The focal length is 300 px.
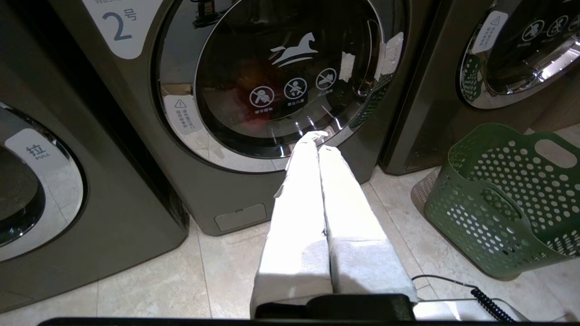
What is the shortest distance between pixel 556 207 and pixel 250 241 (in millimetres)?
941

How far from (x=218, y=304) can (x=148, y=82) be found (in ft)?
2.36

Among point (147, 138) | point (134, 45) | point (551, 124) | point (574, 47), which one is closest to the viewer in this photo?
point (134, 45)

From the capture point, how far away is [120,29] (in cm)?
40.1

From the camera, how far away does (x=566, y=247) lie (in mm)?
771

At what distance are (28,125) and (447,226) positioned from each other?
3.561 ft

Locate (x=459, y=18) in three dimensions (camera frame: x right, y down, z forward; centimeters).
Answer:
(37.2, -32.6, 63.3)

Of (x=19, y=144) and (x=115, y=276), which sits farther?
(x=115, y=276)

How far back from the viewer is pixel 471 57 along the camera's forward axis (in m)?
0.72

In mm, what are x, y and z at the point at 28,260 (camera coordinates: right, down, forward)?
(-632, 223, 709)

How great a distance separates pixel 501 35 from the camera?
700 millimetres

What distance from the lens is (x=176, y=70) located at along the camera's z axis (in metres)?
0.48

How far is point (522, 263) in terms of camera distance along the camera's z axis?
767 mm

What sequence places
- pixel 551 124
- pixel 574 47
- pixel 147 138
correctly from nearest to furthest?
1. pixel 147 138
2. pixel 574 47
3. pixel 551 124

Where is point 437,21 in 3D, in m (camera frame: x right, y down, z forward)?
(0.333, -0.332, 0.654)

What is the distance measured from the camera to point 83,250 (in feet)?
2.53

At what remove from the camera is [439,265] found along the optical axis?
959mm

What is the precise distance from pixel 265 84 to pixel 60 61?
0.34m

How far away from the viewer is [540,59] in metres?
0.83

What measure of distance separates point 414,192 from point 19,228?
3.833 feet

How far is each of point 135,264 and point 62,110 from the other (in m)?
0.61

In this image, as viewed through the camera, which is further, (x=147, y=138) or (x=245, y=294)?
(x=245, y=294)

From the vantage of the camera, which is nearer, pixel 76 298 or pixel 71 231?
pixel 71 231
